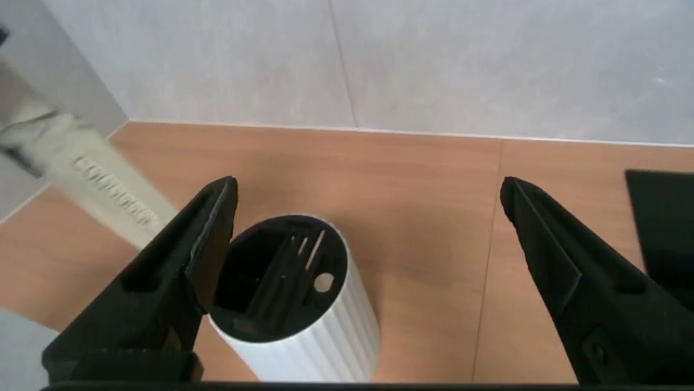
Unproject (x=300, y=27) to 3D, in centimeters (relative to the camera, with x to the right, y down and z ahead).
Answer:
(-8.8, -33.0, 69.3)

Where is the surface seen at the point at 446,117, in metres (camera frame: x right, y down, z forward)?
(0.203, -0.158, 0.718)

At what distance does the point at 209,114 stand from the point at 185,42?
0.660ft

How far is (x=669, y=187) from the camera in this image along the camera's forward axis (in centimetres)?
56.7

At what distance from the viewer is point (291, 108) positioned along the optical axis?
847mm

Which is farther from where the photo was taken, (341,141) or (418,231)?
(341,141)

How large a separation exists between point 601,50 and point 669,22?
7.9 cm

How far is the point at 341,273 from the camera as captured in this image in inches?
13.52

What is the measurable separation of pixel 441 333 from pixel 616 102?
48.5 centimetres

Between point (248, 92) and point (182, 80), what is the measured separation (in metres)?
0.200

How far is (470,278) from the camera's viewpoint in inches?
20.79

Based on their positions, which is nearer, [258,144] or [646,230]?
[646,230]

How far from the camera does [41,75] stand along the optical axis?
0.881 m

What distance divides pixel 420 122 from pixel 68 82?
92.4 centimetres

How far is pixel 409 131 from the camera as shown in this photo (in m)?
0.773

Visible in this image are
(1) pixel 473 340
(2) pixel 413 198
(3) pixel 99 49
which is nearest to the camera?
(1) pixel 473 340

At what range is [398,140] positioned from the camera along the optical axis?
0.785 meters

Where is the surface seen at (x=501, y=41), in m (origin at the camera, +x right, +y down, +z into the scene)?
(0.258, -0.255, 0.584)

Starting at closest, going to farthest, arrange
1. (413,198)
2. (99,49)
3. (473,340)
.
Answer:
1. (473,340)
2. (413,198)
3. (99,49)

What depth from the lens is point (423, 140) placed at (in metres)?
0.760

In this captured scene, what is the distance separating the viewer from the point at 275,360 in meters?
0.311

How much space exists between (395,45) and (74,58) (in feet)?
2.846

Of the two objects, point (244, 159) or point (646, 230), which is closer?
point (646, 230)
